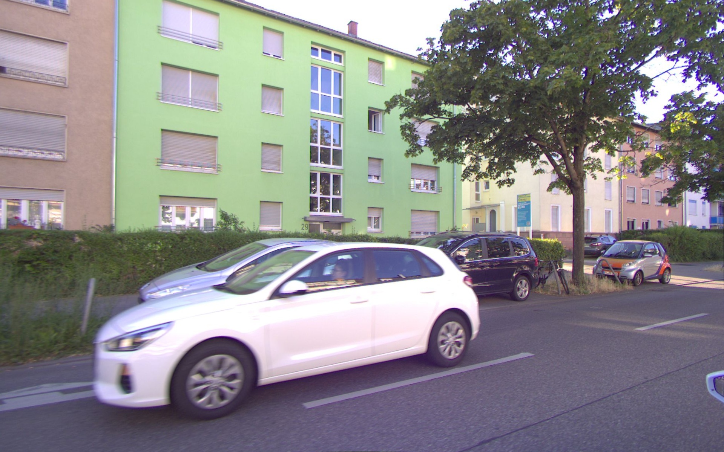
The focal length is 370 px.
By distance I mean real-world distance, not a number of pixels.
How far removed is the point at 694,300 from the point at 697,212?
4827 centimetres

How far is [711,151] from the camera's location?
19278mm

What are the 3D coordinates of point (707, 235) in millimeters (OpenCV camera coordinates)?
(25024, 444, 27141)

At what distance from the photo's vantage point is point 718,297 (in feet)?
32.4

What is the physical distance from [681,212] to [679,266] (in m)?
29.9

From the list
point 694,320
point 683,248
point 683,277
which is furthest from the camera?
point 683,248

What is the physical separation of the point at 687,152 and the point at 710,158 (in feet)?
3.62

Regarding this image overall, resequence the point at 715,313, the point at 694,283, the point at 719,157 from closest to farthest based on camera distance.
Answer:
the point at 715,313
the point at 694,283
the point at 719,157

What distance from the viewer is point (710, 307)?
8221mm

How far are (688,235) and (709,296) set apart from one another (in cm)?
2012

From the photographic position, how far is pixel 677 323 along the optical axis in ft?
21.7

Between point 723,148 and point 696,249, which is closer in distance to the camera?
point 723,148

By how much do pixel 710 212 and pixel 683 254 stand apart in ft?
104

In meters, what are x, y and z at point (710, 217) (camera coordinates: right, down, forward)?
(42.40, -1.36, 45.49)

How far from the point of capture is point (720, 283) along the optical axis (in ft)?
43.7

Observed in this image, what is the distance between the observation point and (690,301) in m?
9.11

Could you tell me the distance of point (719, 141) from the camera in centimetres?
1911

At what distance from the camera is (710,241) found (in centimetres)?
2741

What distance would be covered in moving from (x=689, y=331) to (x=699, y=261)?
23.1 m

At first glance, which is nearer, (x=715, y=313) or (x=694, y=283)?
(x=715, y=313)

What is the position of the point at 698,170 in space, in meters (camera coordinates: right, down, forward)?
(17.62, -2.93, 19.57)

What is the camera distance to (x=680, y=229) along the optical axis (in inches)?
977

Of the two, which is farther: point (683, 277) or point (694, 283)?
point (683, 277)
